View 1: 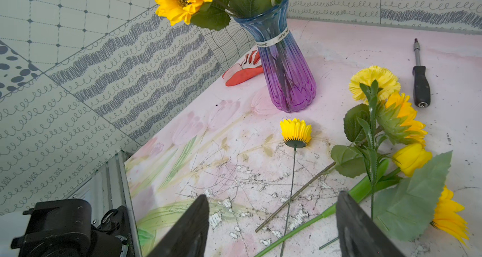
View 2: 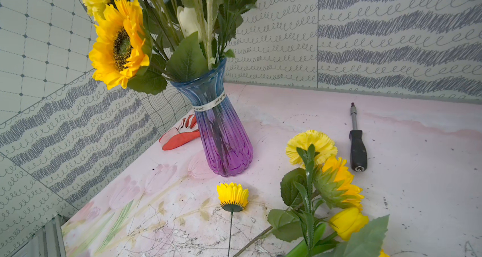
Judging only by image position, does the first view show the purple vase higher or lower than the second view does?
Higher
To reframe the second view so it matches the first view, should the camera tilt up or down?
Down
